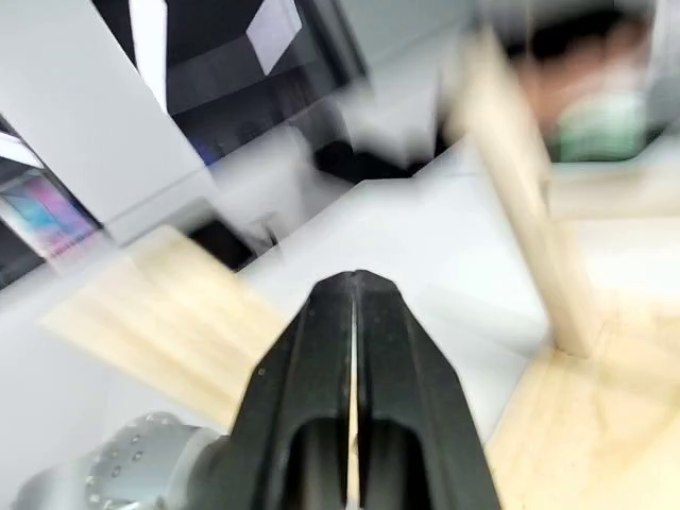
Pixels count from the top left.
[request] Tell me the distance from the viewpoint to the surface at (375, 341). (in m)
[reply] Around 0.066 m
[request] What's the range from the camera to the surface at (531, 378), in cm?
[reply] Around 24.9 cm
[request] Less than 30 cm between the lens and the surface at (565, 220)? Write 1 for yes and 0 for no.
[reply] 1
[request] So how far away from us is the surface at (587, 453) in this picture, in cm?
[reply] Around 19.5 cm
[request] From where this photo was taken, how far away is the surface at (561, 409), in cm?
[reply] Around 22.2 cm
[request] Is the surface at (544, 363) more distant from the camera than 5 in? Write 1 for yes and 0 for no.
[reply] 1
